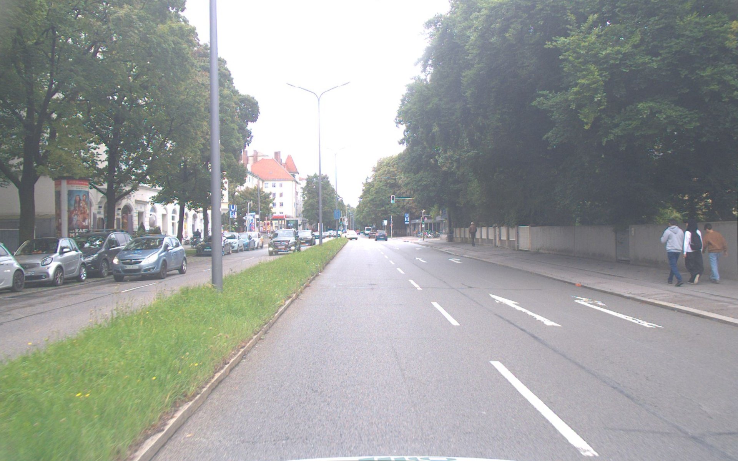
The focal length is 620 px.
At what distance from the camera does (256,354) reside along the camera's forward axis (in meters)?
7.79

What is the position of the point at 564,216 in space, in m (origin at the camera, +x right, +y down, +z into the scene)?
(10.71, -0.58, 35.10)

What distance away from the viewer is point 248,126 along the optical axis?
175ft

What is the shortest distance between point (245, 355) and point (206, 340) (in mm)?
982

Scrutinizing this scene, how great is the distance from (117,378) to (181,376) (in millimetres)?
507

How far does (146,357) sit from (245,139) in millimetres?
45424

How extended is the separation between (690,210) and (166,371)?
19.2m

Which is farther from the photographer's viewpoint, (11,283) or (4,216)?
(4,216)

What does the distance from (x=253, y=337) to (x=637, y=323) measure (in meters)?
6.55

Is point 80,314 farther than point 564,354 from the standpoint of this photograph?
Yes

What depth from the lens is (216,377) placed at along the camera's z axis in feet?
19.6

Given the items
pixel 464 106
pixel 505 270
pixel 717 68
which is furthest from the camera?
pixel 464 106

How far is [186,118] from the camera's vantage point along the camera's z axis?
3159 centimetres

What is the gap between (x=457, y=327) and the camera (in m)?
9.96

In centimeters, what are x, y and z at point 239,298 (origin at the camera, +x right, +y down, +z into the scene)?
(-224, 113, 1030)

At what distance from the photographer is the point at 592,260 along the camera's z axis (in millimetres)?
26386

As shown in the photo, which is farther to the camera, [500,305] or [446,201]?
[446,201]

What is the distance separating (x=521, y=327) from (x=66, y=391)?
6.96 metres

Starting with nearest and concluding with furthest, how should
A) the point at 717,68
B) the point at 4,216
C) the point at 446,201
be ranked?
the point at 717,68 < the point at 4,216 < the point at 446,201

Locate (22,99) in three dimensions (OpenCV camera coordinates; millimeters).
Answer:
(-12423, -4260, 21844)

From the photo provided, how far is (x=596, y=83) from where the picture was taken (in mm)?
16078

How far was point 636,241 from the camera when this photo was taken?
23.6 meters

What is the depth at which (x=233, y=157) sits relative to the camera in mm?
43412
